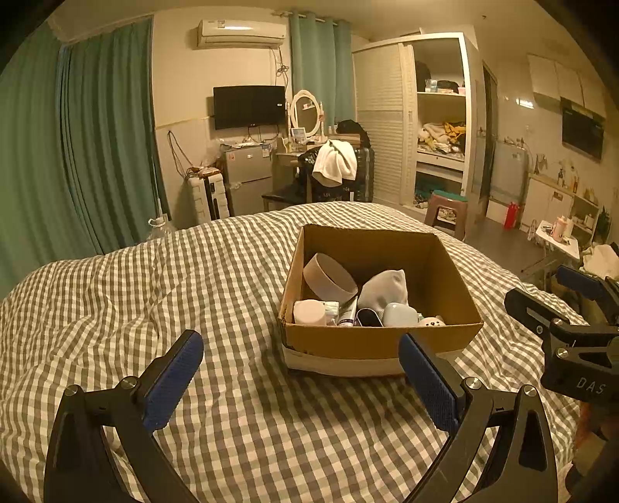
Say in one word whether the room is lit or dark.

Lit

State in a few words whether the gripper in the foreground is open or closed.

It is open.

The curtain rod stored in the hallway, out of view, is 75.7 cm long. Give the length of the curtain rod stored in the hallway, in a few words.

75.7 cm

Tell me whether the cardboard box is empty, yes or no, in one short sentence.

No, the cardboard box has several items in it.

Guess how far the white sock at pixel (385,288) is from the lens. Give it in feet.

About 1 foot

